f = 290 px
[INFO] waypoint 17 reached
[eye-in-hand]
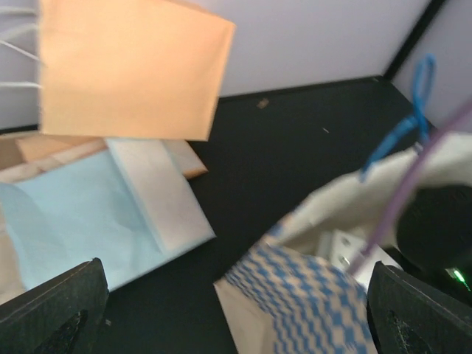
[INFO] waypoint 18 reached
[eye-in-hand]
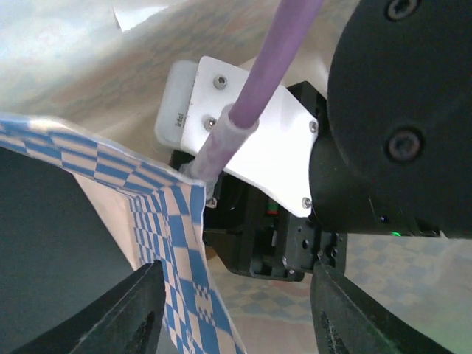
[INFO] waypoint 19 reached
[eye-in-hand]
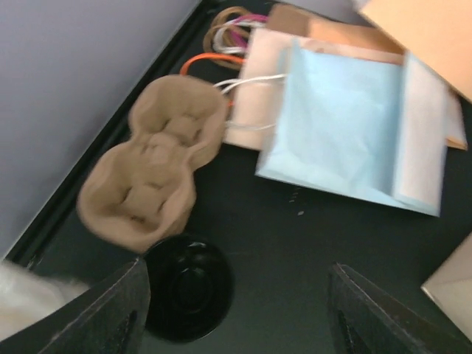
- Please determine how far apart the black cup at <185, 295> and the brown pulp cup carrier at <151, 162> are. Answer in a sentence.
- The black cup at <185, 295> and the brown pulp cup carrier at <151, 162> sit about 0.155 m from each other.
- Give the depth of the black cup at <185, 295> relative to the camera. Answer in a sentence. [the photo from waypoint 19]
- The image puts the black cup at <185, 295> at a depth of 0.329 m.
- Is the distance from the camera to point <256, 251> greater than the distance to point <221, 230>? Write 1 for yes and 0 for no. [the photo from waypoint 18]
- 0
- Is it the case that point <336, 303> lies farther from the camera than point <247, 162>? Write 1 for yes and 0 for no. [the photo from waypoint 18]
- 0
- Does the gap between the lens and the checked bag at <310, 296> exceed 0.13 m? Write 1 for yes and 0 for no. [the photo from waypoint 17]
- 1
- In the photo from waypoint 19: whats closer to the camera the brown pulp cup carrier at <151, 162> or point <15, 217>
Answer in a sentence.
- In the depth comparison of the brown pulp cup carrier at <151, 162> and point <15, 217>, the closer one is the brown pulp cup carrier at <151, 162>.
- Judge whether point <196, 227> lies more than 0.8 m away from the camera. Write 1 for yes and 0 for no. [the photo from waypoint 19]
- 0
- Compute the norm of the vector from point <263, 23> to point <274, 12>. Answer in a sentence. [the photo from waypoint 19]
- The Euclidean distance from point <263, 23> to point <274, 12> measures 0.028 m.
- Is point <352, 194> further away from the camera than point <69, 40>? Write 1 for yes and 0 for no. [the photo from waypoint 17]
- 0
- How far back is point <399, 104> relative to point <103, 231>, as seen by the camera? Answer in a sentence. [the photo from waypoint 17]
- The difference in camera distance, point <399, 104> minus point <103, 231>, is 0.362 m.
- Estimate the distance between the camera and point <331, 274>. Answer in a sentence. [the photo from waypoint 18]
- The distance between the camera and point <331, 274> comes out to 0.081 m.
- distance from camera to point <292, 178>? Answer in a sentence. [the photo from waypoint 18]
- The distance from the camera to point <292, 178> is 0.136 m.
